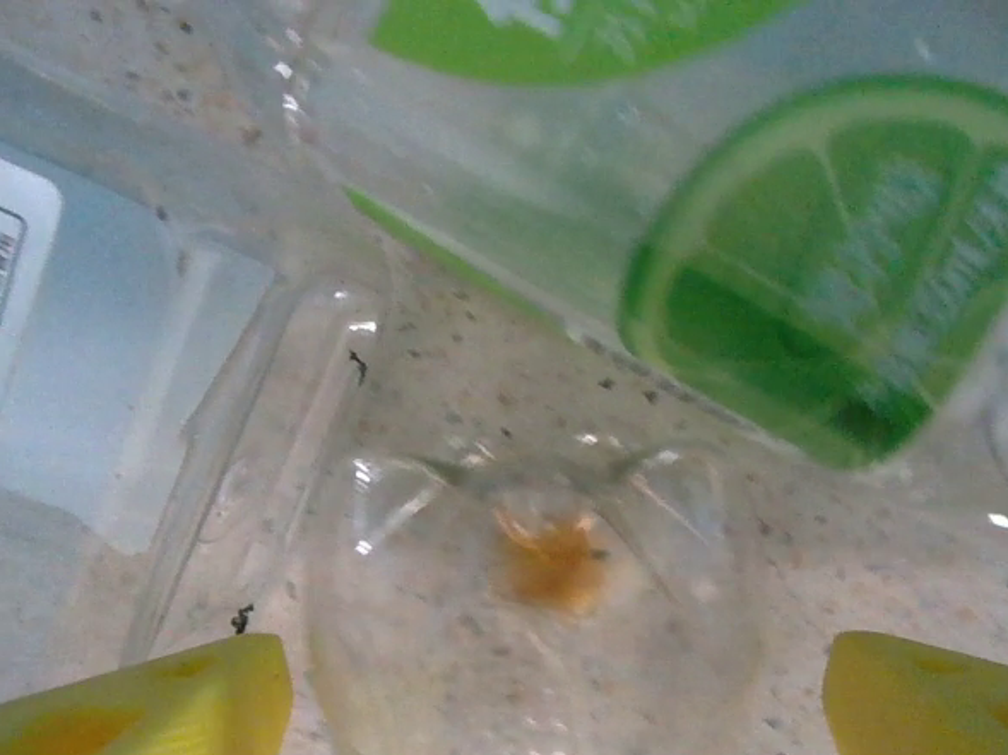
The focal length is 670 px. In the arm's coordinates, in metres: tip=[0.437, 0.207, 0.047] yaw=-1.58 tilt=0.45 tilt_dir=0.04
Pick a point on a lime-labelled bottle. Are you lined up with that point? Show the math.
Lime-labelled bottle: at (817, 257)
Where the gripper would land: (559, 599)
Gap right in the image ≈ 0.029 m
Gap up in the image ≈ 0.050 m
Image right, in the arm's axes = (cos(yaw), sin(yaw)) = (cos(-1.58), sin(-1.58)) = (-0.009, -1.000)
Image up, in the arm's axes = (-sin(yaw), cos(yaw)) = (1.000, -0.009)
Move = gap right × image right + gap up × image up = 0.029 × (-0.009, -1.000) + 0.050 × (1.000, -0.009) = (0.050, -0.029) m
New position = tip + move = (0.437, 0.207) + (0.050, -0.029) = (0.487, 0.178) m
Distance to move = √(0.050² + (-0.029)²) = 0.058 m
Lined up (within 0.02 m)? 0.058 ≥ 0.02, so no
